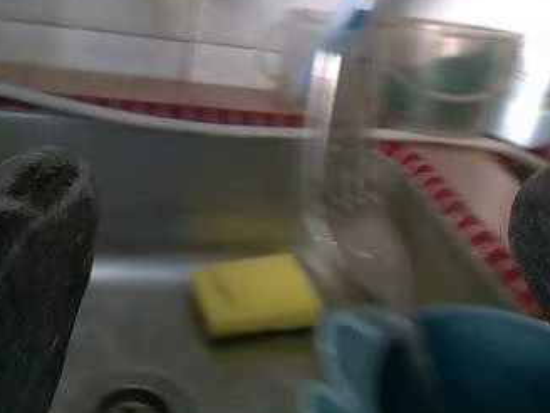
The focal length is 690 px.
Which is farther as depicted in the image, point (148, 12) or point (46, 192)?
point (148, 12)

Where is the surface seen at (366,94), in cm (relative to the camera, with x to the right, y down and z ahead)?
(7.7, -9.4, 56.2)

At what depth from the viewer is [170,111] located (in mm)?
527

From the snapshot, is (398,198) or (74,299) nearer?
(74,299)

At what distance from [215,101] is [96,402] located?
0.819 ft

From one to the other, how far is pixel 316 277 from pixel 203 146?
0.498 ft

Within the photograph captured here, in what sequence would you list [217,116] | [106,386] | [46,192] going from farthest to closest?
[217,116]
[106,386]
[46,192]

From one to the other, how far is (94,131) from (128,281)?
0.132 meters

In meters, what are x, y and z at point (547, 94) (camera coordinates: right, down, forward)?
(0.230, -0.095, 0.566)

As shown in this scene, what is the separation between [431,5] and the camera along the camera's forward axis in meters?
0.608

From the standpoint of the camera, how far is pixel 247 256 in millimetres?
593

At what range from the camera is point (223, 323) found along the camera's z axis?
53.0 cm

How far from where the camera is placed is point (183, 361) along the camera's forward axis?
518 millimetres

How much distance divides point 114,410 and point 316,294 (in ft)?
0.616

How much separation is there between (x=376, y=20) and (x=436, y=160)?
124 mm

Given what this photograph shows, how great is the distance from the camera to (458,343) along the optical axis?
179 mm

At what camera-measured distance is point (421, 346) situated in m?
0.173

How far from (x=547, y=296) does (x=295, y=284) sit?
1.566 ft

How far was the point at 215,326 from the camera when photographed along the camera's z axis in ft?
1.732

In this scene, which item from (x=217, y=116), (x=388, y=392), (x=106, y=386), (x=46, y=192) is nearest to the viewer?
(x=46, y=192)

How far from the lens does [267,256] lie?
1.943ft

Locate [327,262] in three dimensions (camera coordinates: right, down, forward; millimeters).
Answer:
(45, 47, 589)
